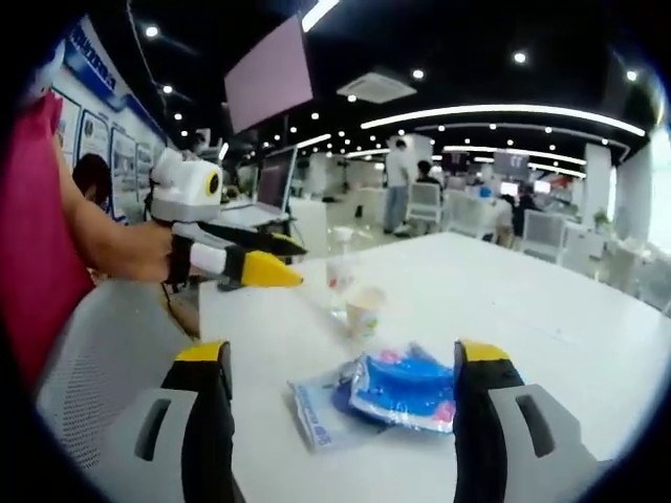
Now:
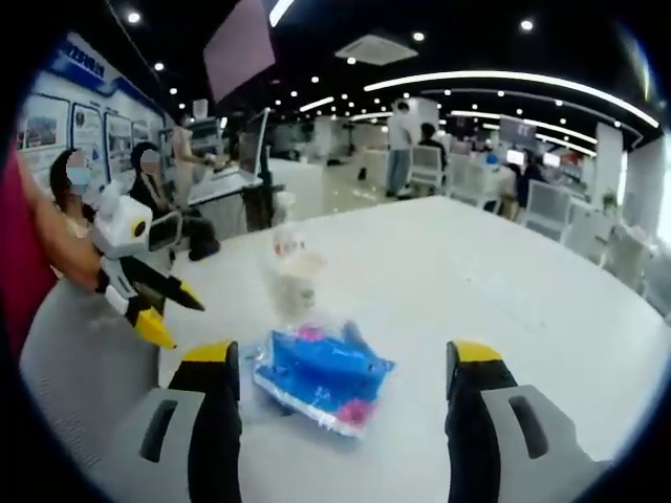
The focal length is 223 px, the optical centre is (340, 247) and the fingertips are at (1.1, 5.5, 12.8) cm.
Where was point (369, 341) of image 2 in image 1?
[436, 357]
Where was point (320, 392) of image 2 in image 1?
[415, 402]
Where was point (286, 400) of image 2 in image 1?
[387, 416]
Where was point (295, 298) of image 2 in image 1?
[358, 328]
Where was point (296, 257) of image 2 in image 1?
[355, 290]
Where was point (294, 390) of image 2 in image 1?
[391, 405]
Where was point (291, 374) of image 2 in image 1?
[386, 393]
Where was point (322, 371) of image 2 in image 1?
[411, 384]
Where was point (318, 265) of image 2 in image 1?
[378, 297]
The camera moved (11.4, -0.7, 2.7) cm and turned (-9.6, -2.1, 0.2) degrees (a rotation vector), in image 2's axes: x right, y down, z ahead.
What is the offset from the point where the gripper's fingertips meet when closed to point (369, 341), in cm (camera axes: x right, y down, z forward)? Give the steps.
Match in image 1: (436, 357)
Lens distortion: too large to triangulate
Depth by eye: about 29.9 cm
Right of the camera: about 4.3 cm
Down from the camera: about 13.6 cm
From the fingertips = (right, down, depth) - fingertips = (4.3, 13.6, 29.9) - (1.1, 5.5, 12.8) = (3.2, 8.1, 17.1) cm
If I closed now, would that point be between the fingertips? no
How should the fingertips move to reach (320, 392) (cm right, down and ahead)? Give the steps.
Match in image 1: (415, 402)
Lens distortion: too large to triangulate
Depth by eye: about 19.0 cm
Right of the camera: about -2.0 cm
Down from the camera: about 14.7 cm
From the fingertips = (right, down, depth) - fingertips = (-2.0, 14.7, 19.0) - (1.1, 5.5, 12.8) = (-3.1, 9.2, 6.2) cm
If I closed now, would that point be between the fingertips? no
